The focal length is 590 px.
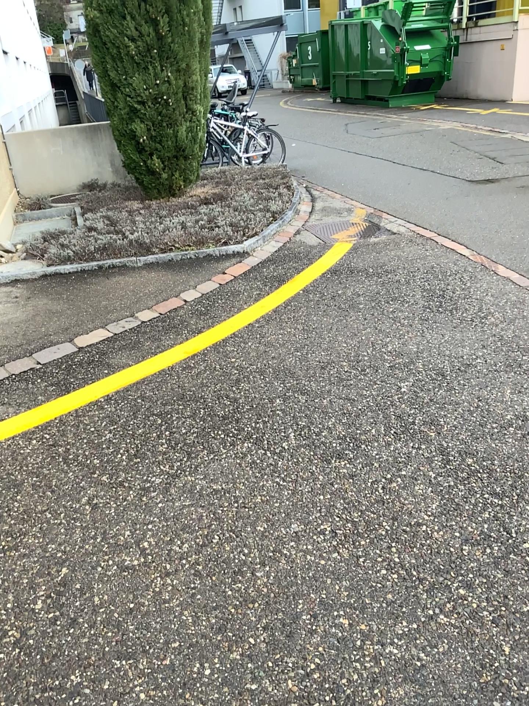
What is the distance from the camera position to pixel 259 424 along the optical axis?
269 centimetres

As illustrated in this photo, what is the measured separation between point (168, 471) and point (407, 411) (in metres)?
1.13

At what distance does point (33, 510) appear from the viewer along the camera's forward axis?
2.20 m

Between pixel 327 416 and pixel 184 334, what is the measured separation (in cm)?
126

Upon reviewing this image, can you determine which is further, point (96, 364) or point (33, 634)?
point (96, 364)

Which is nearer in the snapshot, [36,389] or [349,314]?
[36,389]

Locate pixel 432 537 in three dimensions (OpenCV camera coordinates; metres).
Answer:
(0.58, 0.66, 2.00)

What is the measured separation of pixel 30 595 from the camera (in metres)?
1.85

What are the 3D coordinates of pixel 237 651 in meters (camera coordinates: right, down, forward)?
(-0.07, 0.86, 1.65)

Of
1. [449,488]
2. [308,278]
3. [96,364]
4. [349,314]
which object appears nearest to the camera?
[449,488]

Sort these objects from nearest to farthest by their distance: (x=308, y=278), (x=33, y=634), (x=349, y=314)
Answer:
(x=33, y=634)
(x=349, y=314)
(x=308, y=278)

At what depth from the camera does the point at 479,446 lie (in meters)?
2.45

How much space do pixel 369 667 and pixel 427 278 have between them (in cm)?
318

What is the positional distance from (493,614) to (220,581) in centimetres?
83

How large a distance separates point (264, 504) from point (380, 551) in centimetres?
46

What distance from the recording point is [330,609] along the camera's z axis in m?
1.76

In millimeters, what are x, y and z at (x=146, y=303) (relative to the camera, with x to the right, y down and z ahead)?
(-818, -292, 4082)

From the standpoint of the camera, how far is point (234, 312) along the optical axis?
3.90 m

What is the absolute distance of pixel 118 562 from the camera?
195cm

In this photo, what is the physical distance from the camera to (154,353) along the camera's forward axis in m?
3.40

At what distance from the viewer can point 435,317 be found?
145 inches

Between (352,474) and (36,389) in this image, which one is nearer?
(352,474)

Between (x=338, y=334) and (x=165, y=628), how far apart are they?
7.05 feet
